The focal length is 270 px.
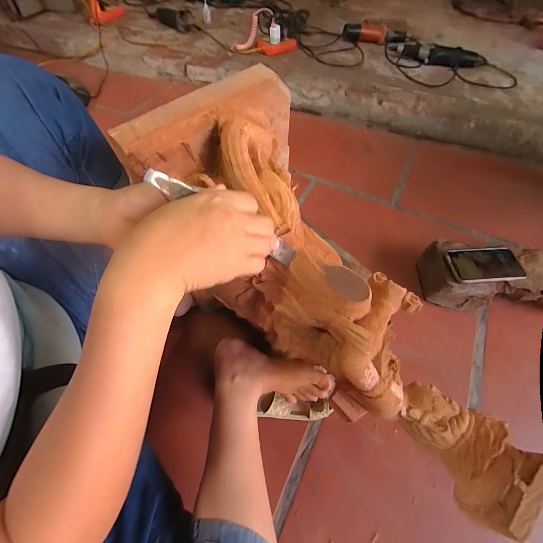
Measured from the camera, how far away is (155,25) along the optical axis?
4.311 ft

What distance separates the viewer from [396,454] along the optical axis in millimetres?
467

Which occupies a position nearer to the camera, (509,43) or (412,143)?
(412,143)

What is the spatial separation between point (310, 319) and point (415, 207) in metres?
0.684

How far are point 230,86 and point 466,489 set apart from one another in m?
0.513

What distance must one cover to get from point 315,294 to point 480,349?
19.74 inches

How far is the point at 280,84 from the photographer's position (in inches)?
12.94

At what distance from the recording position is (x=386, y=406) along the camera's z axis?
29.5 centimetres

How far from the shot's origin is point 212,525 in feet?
0.901

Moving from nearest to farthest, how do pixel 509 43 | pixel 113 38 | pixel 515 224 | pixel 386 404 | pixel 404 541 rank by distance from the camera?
pixel 386 404
pixel 404 541
pixel 515 224
pixel 113 38
pixel 509 43

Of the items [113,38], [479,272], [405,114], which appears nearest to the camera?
[479,272]

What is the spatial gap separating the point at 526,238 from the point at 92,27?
189.6 cm

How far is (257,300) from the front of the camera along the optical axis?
0.376 meters

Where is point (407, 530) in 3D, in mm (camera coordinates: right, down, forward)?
(206, 394, 408)

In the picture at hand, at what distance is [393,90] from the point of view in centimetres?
96.9

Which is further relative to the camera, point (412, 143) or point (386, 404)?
point (412, 143)

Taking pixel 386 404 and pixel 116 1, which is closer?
pixel 386 404

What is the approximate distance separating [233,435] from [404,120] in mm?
1080

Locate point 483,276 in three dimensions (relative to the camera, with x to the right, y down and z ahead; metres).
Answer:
(0.419, 0.010, 0.532)

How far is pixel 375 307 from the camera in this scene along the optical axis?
28.8 cm

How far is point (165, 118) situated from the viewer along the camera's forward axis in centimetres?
27.5

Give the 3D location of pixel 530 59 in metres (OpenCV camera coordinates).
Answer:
(1.167, -0.958, 1.214)

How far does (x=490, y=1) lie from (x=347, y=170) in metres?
1.762
